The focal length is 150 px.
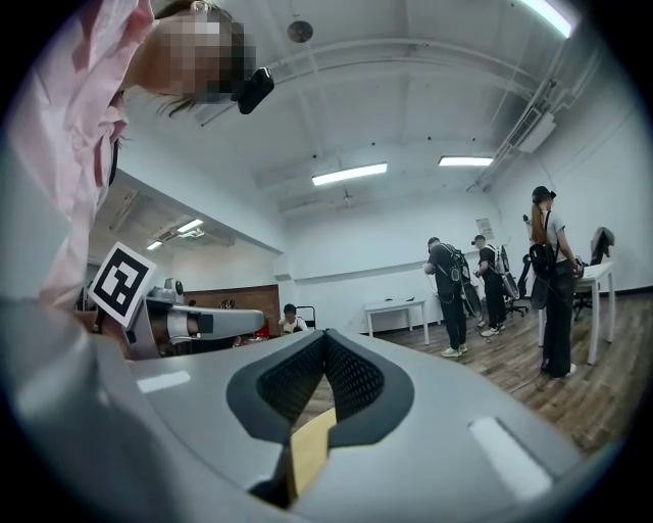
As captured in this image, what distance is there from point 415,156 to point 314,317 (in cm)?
374.8

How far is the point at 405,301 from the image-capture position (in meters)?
2.40

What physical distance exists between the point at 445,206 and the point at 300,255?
3.70m

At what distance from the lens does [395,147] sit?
2.24 meters

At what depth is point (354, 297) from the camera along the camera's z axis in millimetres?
3300

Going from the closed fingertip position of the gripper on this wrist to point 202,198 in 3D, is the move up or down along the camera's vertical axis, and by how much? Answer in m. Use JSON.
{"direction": "up", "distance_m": 0.790}

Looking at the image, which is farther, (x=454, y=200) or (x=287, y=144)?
(x=454, y=200)

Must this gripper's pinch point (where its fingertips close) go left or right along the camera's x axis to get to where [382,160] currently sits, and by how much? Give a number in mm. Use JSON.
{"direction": "right", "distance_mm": 1044}

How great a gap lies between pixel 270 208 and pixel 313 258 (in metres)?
1.47

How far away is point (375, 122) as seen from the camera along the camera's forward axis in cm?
181.5

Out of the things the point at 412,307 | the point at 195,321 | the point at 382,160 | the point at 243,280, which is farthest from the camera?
the point at 243,280

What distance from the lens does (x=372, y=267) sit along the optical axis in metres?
3.28

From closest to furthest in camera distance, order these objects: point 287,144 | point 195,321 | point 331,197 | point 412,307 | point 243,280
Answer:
point 195,321
point 287,144
point 412,307
point 331,197
point 243,280

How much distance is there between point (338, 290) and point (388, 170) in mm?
2762

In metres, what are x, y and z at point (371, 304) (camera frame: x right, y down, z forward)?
(0.873, 0.898, 2.862)

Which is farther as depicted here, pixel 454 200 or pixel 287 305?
pixel 454 200

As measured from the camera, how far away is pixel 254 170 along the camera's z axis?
8.068ft

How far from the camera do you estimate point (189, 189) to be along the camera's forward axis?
4.391 feet

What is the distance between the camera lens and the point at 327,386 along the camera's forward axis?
1.43 meters

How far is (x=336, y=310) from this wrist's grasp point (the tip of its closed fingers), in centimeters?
341.5

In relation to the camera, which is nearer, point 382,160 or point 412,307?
point 382,160

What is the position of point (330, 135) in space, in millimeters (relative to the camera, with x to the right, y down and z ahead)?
(50, -1901, 2017)

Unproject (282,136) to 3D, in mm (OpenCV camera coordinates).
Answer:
(-676, -1849, 1936)

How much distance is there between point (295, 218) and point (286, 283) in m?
1.67

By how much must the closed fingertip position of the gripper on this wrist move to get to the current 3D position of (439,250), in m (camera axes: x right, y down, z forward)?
(1.435, -0.152, 1.606)

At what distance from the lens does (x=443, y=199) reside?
10.154 ft

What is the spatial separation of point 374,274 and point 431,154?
270.3 centimetres
